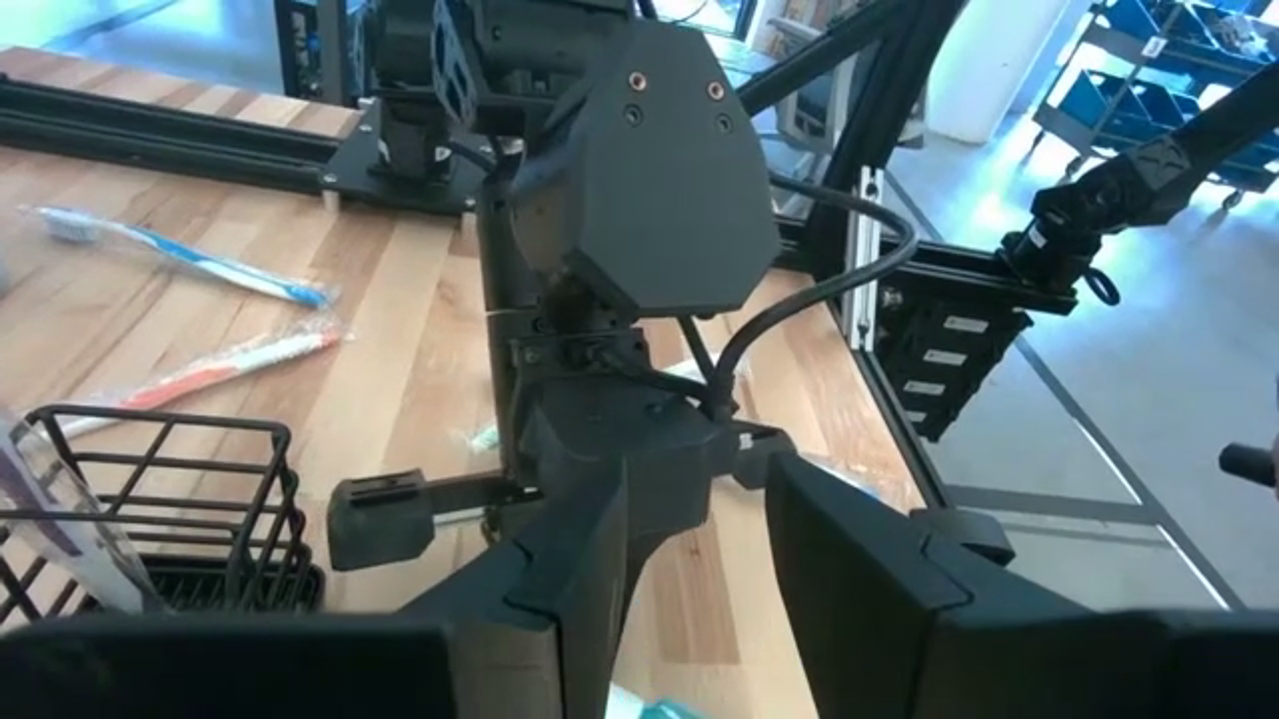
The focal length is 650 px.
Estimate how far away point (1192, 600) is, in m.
1.554
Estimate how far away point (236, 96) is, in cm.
61.7
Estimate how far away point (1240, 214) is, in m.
4.367
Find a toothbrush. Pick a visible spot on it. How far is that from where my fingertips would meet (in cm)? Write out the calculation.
Where the fingertips would meet: pixel (703, 478), depth ≈ 11.0 cm
Toothbrush: pixel (76, 228), depth ≈ 41.2 cm
Forward = object depth - fingertip depth = 41.2 - 11.0 = 30.2 cm
Right of the fingertips ≈ -37.5 cm
Down from the fingertips ≈ -10.7 cm
Straight-line distance = √(forward² + right² + down²) = √(30.2² + (-37.5)² + (-10.7)²) = 49.3 cm
